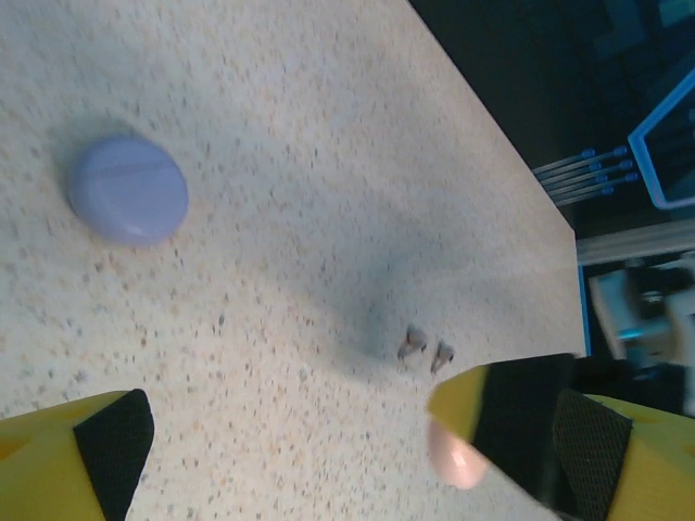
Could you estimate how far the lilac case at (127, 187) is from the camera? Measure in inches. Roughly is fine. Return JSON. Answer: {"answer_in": 7}
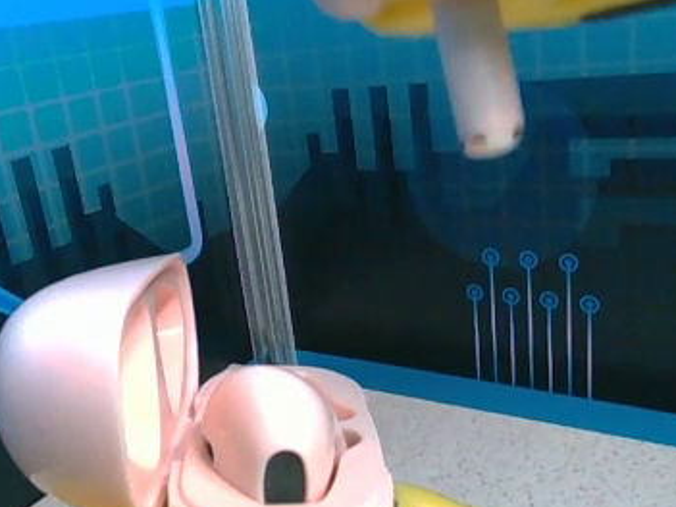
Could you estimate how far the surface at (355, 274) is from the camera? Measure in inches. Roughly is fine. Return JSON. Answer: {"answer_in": 33}
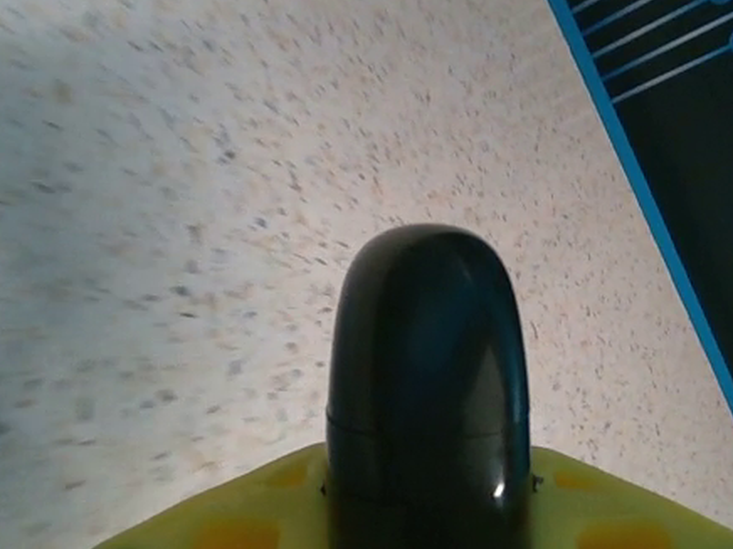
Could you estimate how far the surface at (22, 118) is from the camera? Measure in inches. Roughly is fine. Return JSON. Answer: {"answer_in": 6}
